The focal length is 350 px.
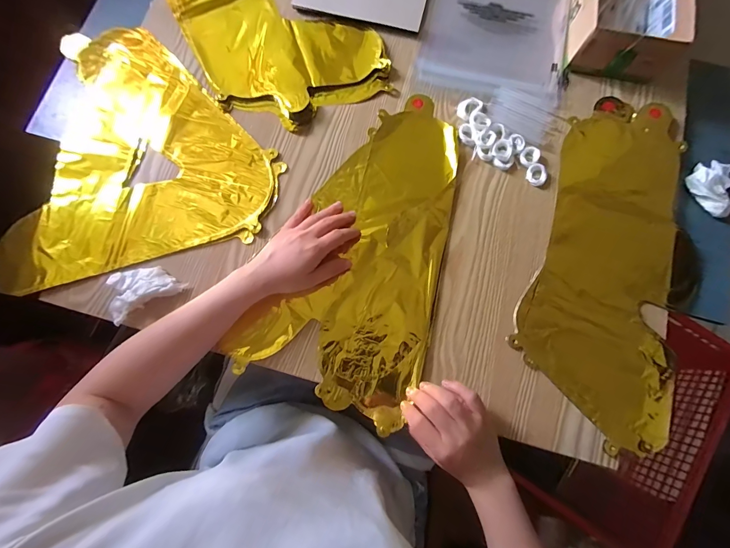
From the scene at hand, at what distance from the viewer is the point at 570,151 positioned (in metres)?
0.48

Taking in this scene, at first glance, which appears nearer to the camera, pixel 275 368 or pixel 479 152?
pixel 275 368

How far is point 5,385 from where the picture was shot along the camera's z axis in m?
0.95

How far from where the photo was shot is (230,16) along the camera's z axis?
524 mm

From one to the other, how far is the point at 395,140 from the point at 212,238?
278mm

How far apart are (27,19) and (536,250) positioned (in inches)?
44.29

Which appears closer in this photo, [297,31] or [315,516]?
[315,516]

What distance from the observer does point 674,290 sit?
1.507 feet

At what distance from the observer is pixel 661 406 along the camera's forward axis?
41.5 centimetres

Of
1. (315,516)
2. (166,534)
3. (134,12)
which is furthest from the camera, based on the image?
(134,12)

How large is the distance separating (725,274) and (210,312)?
1.21 meters

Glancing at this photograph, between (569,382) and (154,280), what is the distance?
0.52 meters

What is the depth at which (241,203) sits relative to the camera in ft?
1.49

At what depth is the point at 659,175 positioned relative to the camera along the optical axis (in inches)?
18.46

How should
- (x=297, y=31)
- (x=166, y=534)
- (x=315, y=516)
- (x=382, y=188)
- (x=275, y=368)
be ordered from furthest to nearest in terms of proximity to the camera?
(x=297, y=31) > (x=382, y=188) > (x=275, y=368) > (x=315, y=516) > (x=166, y=534)

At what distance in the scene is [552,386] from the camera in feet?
1.36

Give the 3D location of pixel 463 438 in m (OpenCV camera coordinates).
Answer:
(0.102, 0.169, 0.356)

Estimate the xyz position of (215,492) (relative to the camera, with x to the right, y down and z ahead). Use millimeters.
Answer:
(-104, 151, 240)

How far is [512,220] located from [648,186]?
0.19 metres

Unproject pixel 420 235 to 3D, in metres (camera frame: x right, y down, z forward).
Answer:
(0.072, -0.051, 0.448)

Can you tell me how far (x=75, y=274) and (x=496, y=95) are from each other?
2.019 ft

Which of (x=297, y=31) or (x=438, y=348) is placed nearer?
(x=438, y=348)

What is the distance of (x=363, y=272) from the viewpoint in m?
0.44
